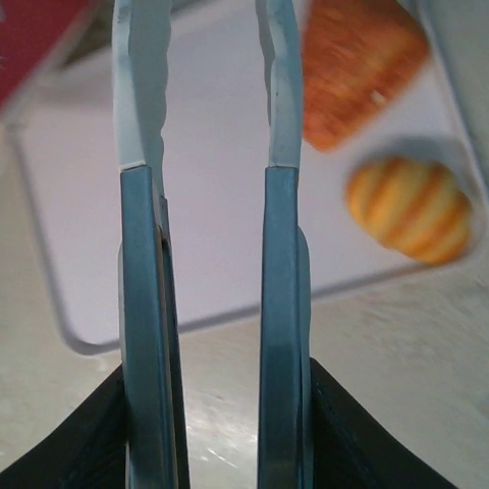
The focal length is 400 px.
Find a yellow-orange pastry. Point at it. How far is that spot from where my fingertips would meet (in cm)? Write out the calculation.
Where the fingertips would meet: at (219, 378), depth ~ 9.6 cm
Yellow-orange pastry: at (406, 201), depth ~ 27.0 cm
Ahead = object depth - fingertip depth = 27.0 - 9.6 = 17.4 cm
Right of the fingertips ~ 13.0 cm
Down from the fingertips ~ -6.0 cm
Distance = sqrt(ahead**2 + right**2 + down**2) = sqrt(17.4**2 + 13.0**2 + (-6.0)**2) = 22.5 cm
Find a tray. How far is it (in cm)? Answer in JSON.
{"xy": [216, 132], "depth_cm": 35.0}
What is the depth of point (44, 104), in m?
0.39
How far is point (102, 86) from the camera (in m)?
0.38
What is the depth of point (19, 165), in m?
0.40
